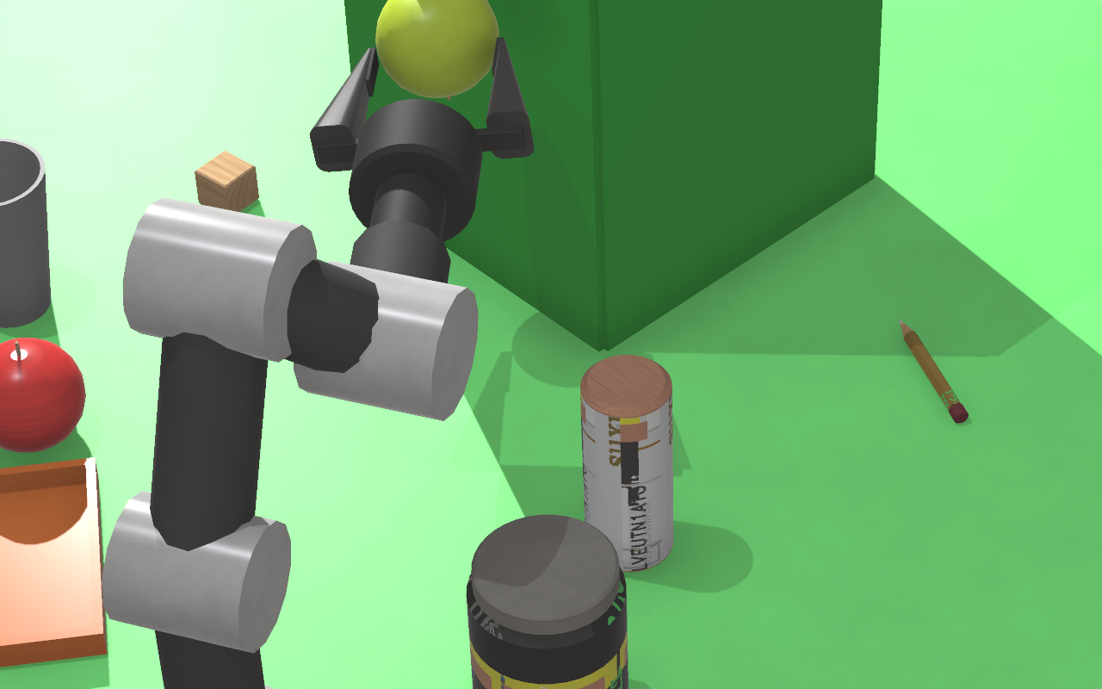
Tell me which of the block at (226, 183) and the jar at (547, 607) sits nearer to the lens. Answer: The jar
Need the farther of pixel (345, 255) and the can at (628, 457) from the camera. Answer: Pixel (345, 255)
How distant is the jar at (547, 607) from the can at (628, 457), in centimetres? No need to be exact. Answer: 16 cm
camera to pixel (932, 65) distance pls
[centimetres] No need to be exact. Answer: 228 cm
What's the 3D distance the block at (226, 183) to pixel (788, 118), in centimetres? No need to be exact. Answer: 38 cm
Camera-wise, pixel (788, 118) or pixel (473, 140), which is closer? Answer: Pixel (473, 140)
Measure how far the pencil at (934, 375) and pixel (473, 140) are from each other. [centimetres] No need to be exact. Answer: 38 cm
